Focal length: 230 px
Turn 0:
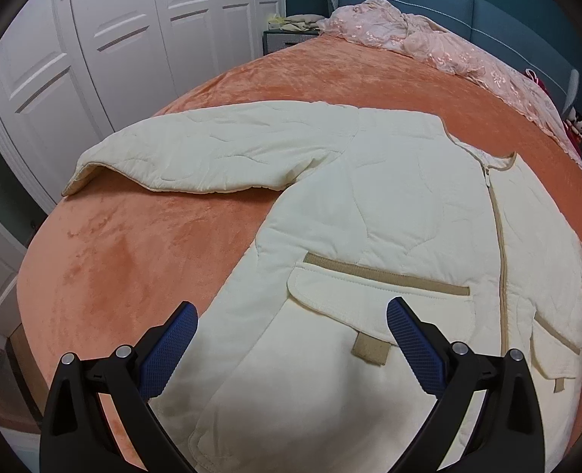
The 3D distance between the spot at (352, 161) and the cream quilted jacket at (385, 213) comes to 7.5 centimetres.
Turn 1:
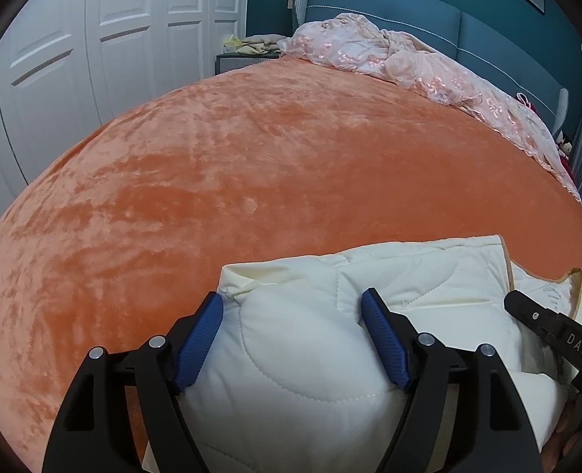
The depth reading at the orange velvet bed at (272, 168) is 19.6 centimetres.
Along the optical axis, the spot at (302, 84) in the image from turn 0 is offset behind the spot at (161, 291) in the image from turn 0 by 25.0 centimetres.
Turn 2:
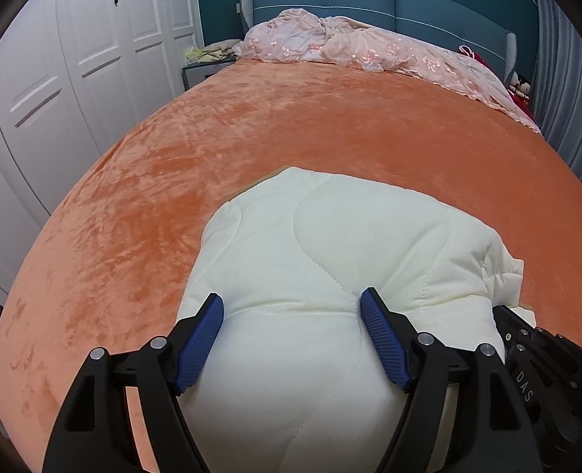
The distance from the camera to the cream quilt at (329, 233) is 14.3 centimetres.
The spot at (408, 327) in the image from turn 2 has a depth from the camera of 8.2 centimetres.
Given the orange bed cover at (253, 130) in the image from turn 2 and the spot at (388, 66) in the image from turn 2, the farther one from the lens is the spot at (388, 66) in the image from turn 2.
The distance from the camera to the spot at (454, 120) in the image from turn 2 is 46.2 centimetres.
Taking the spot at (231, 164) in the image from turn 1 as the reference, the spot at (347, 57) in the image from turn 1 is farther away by 50.3 centimetres.
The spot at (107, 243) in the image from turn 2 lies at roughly 22.6 centimetres from the camera.
